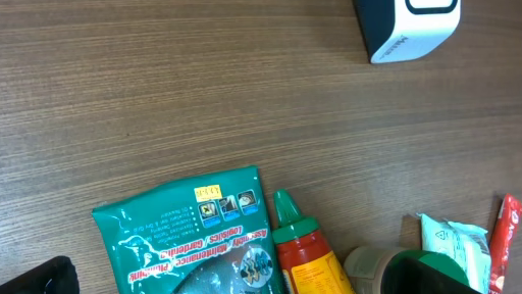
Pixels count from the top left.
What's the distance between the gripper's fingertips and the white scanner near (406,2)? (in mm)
Around 332 millimetres, I'd say.
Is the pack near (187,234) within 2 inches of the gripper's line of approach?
No.
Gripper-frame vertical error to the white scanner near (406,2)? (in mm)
It's 67 millimetres up in the gripper's frame.
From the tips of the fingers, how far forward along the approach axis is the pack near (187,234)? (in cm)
Estimated 13.8 centimetres.
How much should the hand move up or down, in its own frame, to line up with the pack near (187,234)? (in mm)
Go 98 millimetres down.
